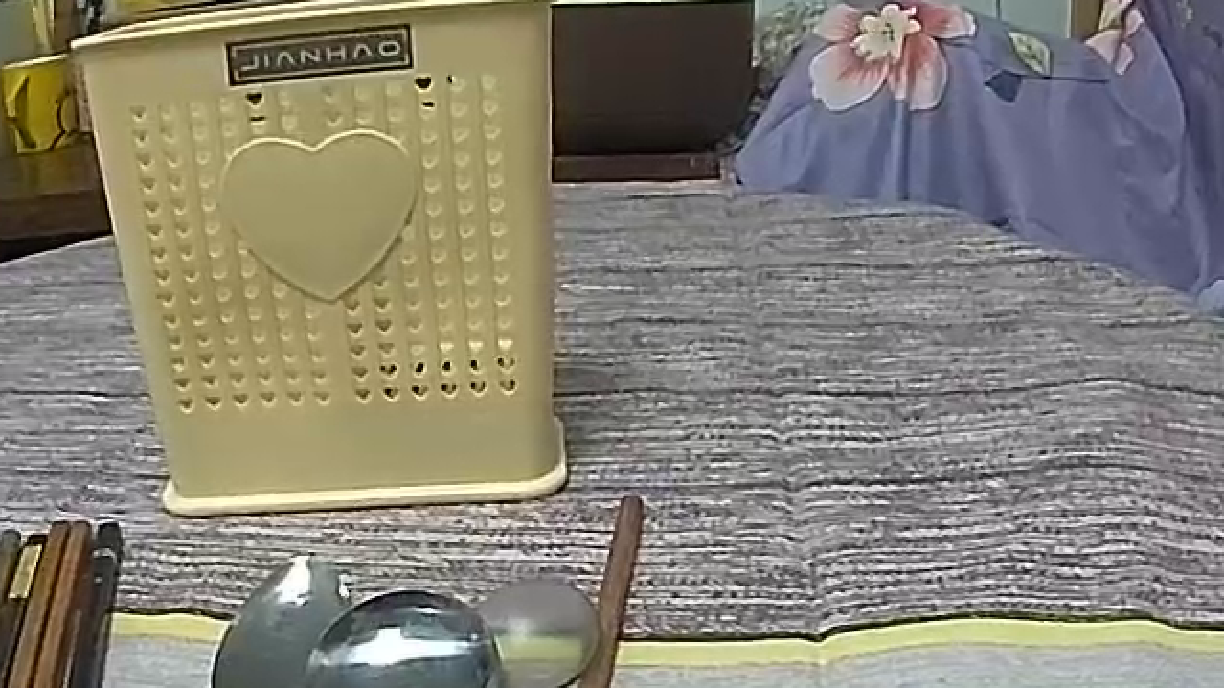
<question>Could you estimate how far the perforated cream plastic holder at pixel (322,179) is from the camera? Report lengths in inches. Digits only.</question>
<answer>12.9</answer>
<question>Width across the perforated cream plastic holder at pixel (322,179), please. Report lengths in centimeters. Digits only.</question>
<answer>13.2</answer>
